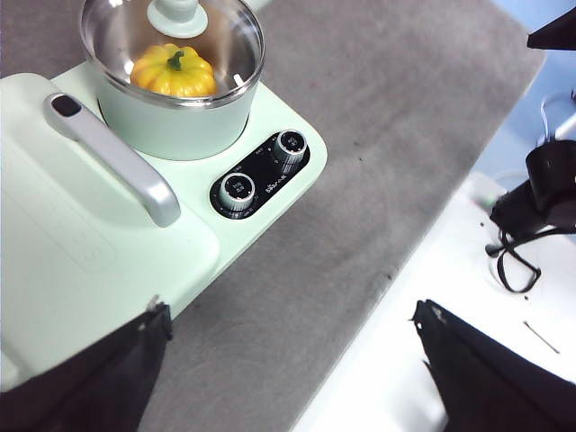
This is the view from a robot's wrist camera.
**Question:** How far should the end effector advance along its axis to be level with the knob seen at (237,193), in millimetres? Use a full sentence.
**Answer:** Measured along the approach axis, the fingertips are short of the knob seen at (237,193) by 269 millimetres.

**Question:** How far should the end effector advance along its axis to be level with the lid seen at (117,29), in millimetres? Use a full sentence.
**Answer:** Measured along the approach axis, the fingertips are short of the lid seen at (117,29) by 287 millimetres.

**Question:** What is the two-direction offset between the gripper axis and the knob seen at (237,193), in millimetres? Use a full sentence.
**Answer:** The alignment correction needed for the knob seen at (237,193) in gripper coordinates is 56 millimetres to the left and 45 millimetres down.

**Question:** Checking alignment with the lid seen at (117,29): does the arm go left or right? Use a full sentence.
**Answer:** Horizontally, the lid seen at (117,29) is offset from the gripper to the left.

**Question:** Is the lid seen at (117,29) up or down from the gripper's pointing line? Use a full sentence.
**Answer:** In the gripper's frame, the vertical direction toward the lid seen at (117,29) is up.

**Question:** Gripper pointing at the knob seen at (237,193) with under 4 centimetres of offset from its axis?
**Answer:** no

